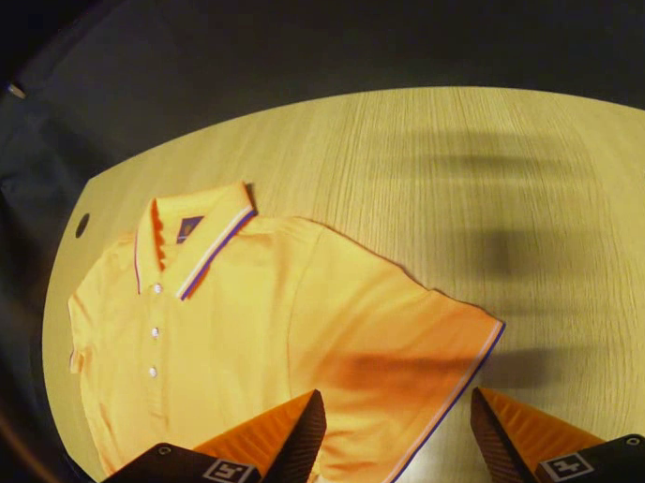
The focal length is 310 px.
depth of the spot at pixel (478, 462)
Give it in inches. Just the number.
4
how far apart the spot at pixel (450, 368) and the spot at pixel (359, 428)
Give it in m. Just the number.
0.07
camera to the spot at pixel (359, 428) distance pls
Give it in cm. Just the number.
14
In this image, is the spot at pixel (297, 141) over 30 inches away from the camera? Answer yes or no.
no
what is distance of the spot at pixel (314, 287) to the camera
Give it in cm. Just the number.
19
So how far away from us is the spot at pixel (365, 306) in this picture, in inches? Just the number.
7
